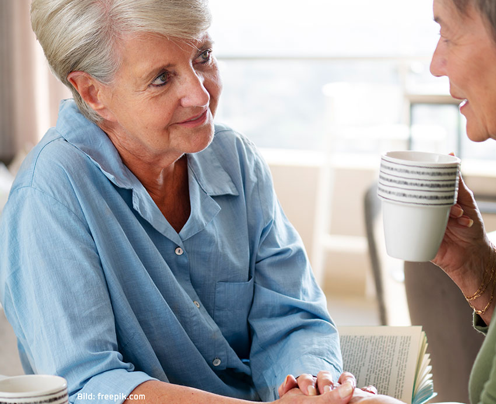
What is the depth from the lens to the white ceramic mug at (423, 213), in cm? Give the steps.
Edge pixels: (418, 151), (418, 262)
Real size parallel to the image plane ≈ 13.9 cm
Apparent size = 262 - 151 = 111 px
Focal length ≈ 1090 px
Distance = focal length · real size / apparent size = 1090 · 13.9 / 111 = 136.5 cm
